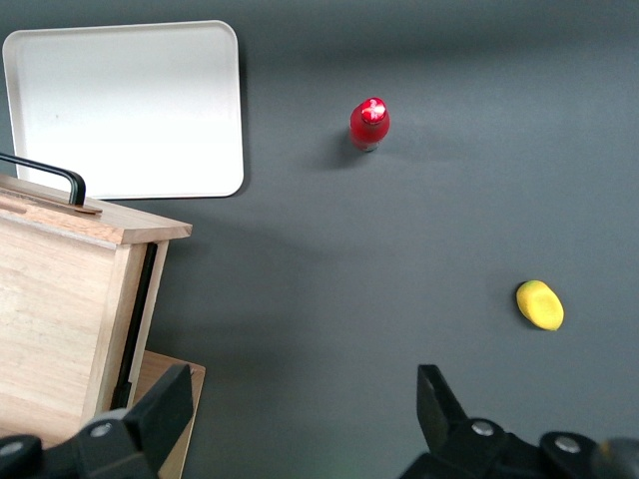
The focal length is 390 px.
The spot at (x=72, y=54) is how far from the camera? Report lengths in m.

0.617m.

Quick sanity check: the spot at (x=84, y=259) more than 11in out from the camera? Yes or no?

Yes

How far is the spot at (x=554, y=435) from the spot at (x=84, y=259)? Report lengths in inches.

18.0in

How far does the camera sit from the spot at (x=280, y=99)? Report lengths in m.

About 0.610m from the camera.

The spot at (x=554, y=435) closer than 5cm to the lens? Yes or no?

No

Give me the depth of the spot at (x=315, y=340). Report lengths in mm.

About 647mm.

